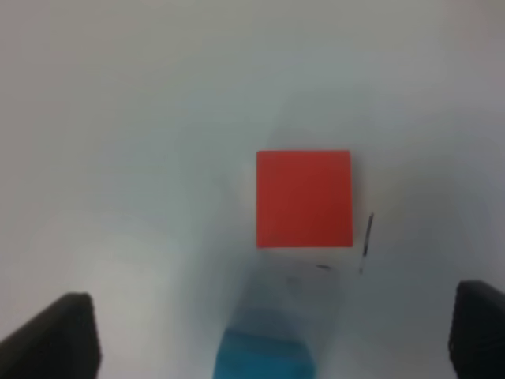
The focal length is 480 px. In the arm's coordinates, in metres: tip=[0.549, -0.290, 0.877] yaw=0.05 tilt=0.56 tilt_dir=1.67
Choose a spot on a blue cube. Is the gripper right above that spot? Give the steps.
Blue cube: at (265, 355)
Going straight down, the gripper lands at: (258, 291)
Offset right in the picture ~ 0.003 m
Offset up in the picture ~ -0.023 m
Picture right, in the arm's axes = (cos(yaw), sin(yaw)) = (cos(0.05), sin(0.05)) = (0.999, 0.050)
Picture up, in the arm's axes = (-sin(yaw), cos(yaw)) = (-0.050, 0.999)
Move = offset right * picture right + offset up * picture up = 0.003 * (0.999, 0.050) + (-0.023) * (-0.050, 0.999) = (0.004, -0.023) m
Target = tip + move = (0.549, -0.290) + (0.004, -0.023) = (0.553, -0.313) m
Length of the move = sqrt(0.004**2 + (-0.023)**2) = 0.023 m
Lined up (within 0.02 m)? 0.023 >= 0.02, so no
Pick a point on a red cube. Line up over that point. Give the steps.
Red cube: at (304, 200)
Going straight down, the gripper lands at: (258, 291)
Offset right in the picture ~ 0.018 m
Offset up in the picture ~ 0.037 m
Picture right, in the arm's axes = (cos(yaw), sin(yaw)) = (cos(0.05), sin(0.05)) = (0.999, 0.050)
Picture up, in the arm's axes = (-sin(yaw), cos(yaw)) = (-0.050, 0.999)
Move = offset right * picture right + offset up * picture up = 0.018 * (0.999, 0.050) + 0.037 * (-0.050, 0.999) = (0.016, 0.038) m
Target = tip + move = (0.549, -0.290) + (0.016, 0.038) = (0.565, -0.252) m
Length of the move = sqrt(0.016**2 + 0.038**2) = 0.041 m
Lined up to begin with (within 0.02 m)? 0.041 >= 0.02, so no
